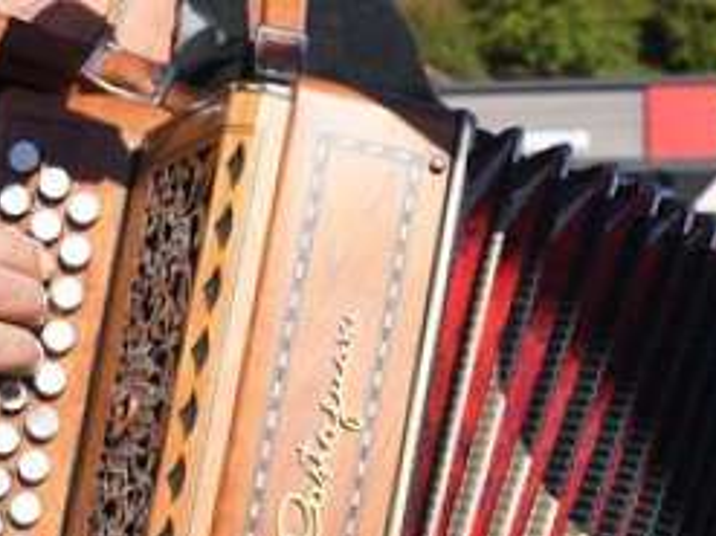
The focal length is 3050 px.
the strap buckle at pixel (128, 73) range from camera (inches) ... 53.1
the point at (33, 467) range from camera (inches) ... 52.8
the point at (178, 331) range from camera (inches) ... 50.9
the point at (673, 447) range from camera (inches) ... 57.1
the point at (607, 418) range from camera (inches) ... 55.9
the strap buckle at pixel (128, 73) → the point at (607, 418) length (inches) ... 10.9
